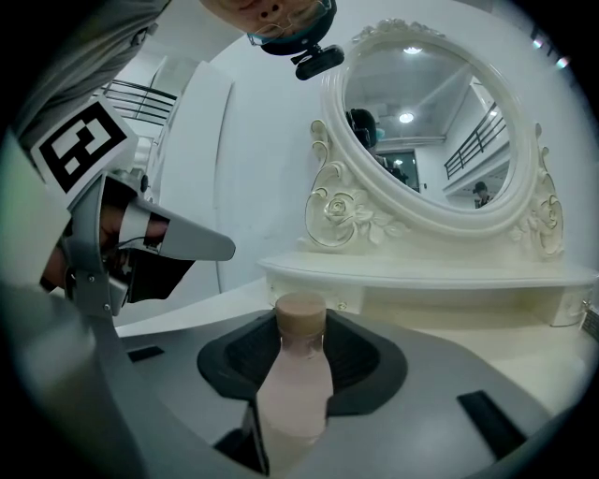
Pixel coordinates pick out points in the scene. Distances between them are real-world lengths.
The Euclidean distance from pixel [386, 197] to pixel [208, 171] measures 716 mm.
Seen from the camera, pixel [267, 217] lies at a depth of 434 mm.
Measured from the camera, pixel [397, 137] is 235 mm away.
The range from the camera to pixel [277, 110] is 388 mm.
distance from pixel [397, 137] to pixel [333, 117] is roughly 148 mm
